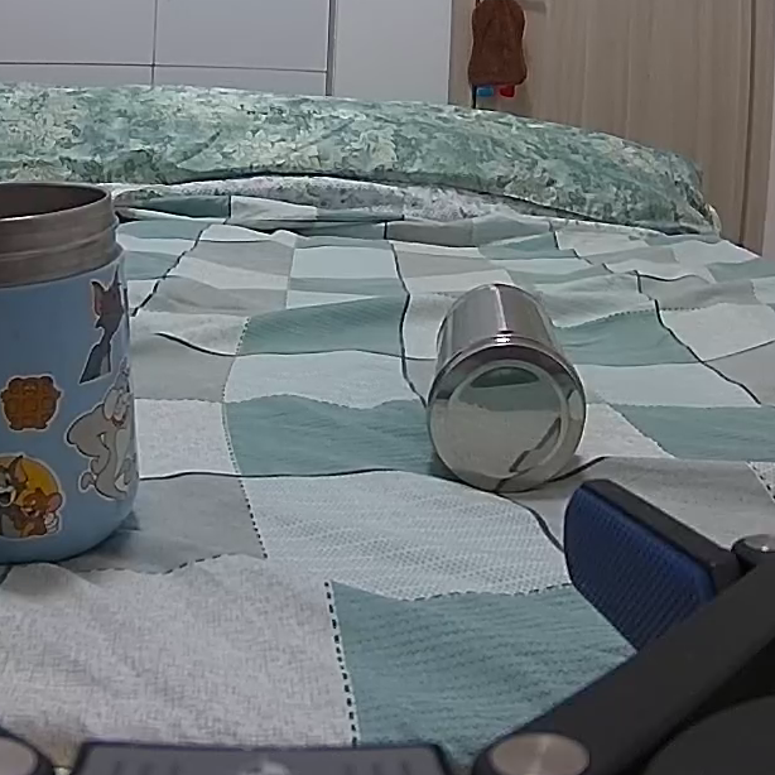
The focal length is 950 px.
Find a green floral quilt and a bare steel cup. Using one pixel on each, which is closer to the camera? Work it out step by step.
Green floral quilt: pixel (147, 134), depth ≈ 117.2 cm
Bare steel cup: pixel (506, 386), depth ≈ 35.6 cm
Depths: 35.6 < 117.2
Answer: bare steel cup
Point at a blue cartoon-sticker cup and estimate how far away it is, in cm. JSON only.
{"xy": [8, 374], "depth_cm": 26.4}
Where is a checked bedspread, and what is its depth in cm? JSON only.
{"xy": [273, 626], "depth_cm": 24.0}
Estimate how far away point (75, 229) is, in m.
0.271
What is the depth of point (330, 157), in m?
1.133
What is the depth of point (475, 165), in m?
1.138
